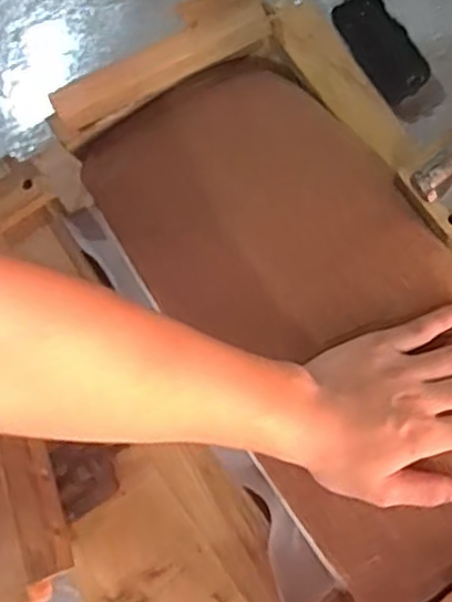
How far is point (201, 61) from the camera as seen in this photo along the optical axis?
0.572 m

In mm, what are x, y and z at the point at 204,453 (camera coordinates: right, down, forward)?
(-12, 115, 584)

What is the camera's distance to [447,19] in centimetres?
63.9

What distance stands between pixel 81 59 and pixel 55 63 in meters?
0.027

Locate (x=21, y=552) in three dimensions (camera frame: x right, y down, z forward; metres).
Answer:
(-0.135, 0.169, 0.555)

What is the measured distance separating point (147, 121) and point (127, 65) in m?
0.050

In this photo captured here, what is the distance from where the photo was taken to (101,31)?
67.2 centimetres

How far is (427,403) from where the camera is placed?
0.477m

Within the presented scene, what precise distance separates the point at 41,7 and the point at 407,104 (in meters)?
0.368

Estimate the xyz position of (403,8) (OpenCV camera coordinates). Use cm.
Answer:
(17.6, -29.3, 64.4)

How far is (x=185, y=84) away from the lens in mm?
605

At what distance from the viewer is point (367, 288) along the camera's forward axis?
503 millimetres

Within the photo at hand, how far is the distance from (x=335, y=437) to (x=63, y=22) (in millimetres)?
475

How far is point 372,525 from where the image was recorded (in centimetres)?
50.2

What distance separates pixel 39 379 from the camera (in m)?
0.351

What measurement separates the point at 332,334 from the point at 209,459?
150 mm

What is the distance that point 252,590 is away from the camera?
0.562m

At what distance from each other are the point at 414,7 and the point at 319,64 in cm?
15.5
